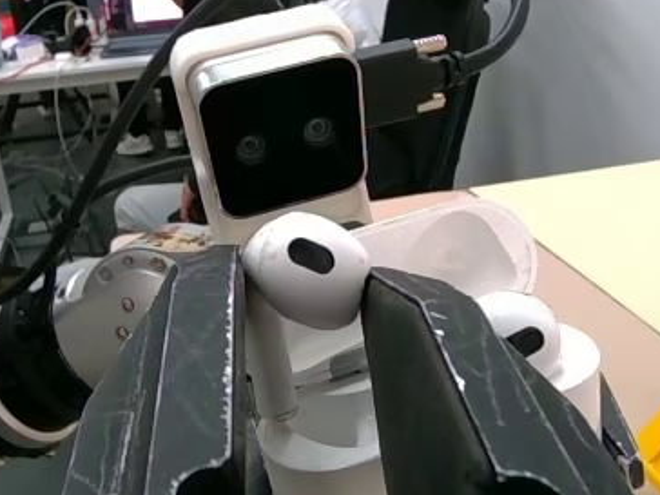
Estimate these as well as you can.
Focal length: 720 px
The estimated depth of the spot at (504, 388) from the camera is 7.0 centimetres.
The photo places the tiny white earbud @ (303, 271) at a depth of 9.7 centimetres.
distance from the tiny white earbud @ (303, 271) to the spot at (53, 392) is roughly 23.2 centimetres
